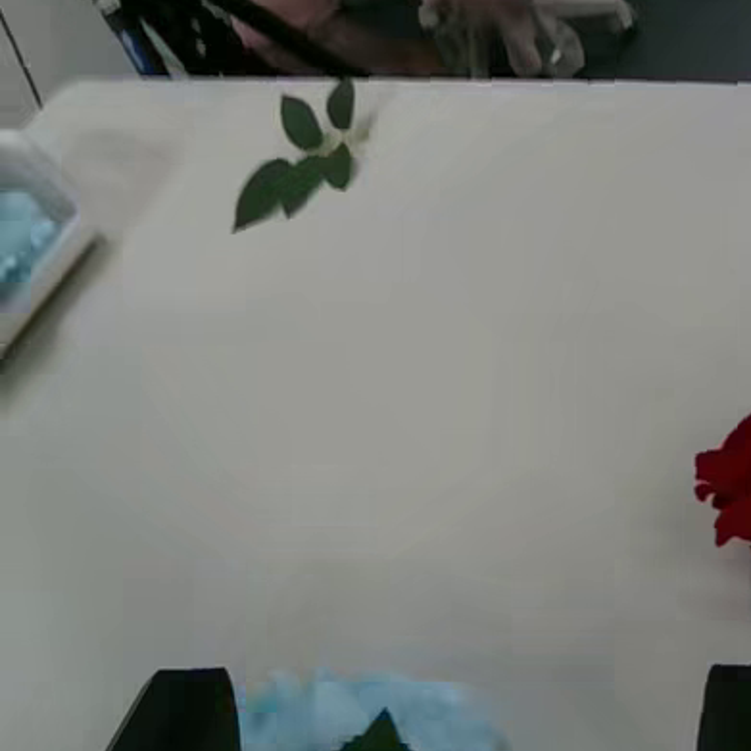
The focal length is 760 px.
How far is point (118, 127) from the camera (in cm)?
88.9
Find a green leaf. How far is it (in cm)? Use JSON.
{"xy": [264, 191], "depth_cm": 62.4}
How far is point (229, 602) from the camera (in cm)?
42.7
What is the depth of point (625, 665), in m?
0.308
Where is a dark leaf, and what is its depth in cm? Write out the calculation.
Pixel: (340, 106)
Endpoints: (340, 81), (340, 129)
Size in the image = 129 − 81 = 48 px
Actual size ≈ 3.9 cm
Distance from the camera = focal length × actual size / size in the image = 760 × 3.9 / 48 = 61.8 cm
